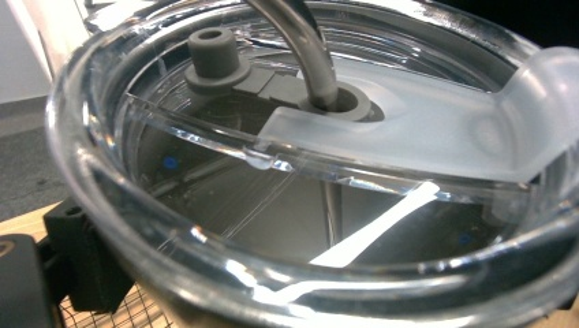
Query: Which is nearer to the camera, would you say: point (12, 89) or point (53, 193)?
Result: It looks like point (53, 193) is nearer.
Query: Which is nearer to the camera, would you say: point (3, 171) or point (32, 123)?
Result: It looks like point (3, 171) is nearer.
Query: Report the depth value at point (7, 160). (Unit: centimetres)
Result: 113.1 centimetres from the camera.
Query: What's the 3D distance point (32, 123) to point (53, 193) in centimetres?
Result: About 47.2 centimetres, straight-line.
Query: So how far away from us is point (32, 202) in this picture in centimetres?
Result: That's 101.0 centimetres.
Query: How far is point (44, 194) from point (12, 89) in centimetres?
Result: They're about 58.8 centimetres apart.
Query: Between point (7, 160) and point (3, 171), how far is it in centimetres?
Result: Roughly 5.9 centimetres in a straight line.
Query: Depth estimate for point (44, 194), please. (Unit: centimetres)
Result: Point (44, 194) sits about 103.9 centimetres away.
